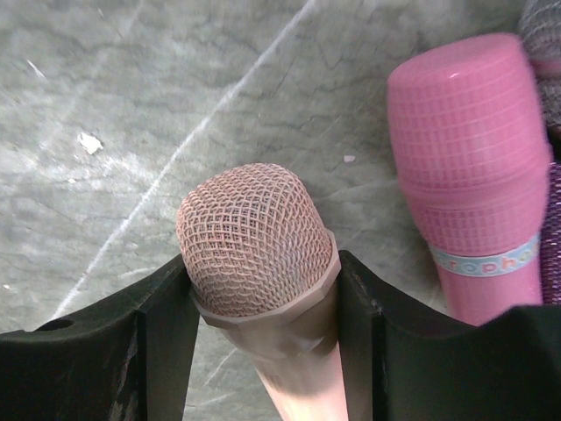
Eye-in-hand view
### Depth to the point at (184, 127), please. Reply in plain English.
The depth of the point at (184, 127) is 14.2 cm.

### the point at (51, 164) further than 20 cm from cam
Yes or no?
No.

### How much distance separates the camera from the pink microphone at pixel (468, 148)? Reply in plain English.
The pink microphone at pixel (468, 148) appears at a camera distance of 10.4 cm.

### What's the front-to-back distance from the point at (395, 138) to the point at (204, 142), relative to the camera? Reply in plain English.
In this image, the point at (204, 142) is behind the point at (395, 138) by roughly 2.4 cm.

### For the log: distance between the pink microphone at pixel (468, 148) and the point at (51, 164)? Reply in plain English.
Measured in 3D, the distance from the pink microphone at pixel (468, 148) to the point at (51, 164) is 14.6 cm.

### Need depth of the peach microphone at pixel (257, 239) from the camera. Reply in plain English.
In this image, the depth of the peach microphone at pixel (257, 239) is roughly 11.0 cm.

### So how far away from us is the point at (444, 94) in this picture? Reply in plain English.
The point at (444, 94) has a depth from the camera of 10.1 cm.

### Please tell me the depth of the point at (521, 46) as seen from the camera. Reply in plain English.
Along the camera's viewing axis, the point at (521, 46) is 10.3 cm out.

